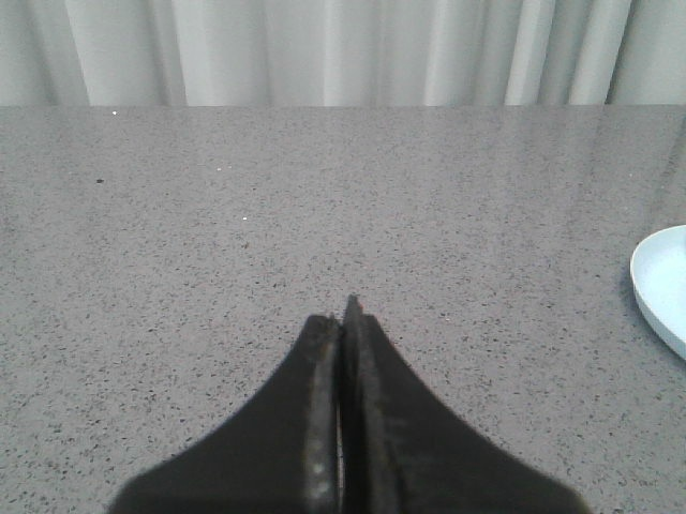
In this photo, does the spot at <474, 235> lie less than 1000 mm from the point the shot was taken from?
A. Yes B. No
A.
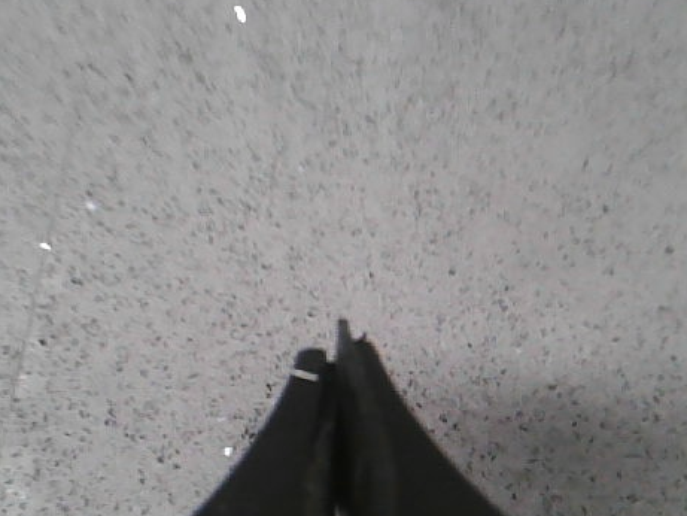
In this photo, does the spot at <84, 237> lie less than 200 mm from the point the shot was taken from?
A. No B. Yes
A.
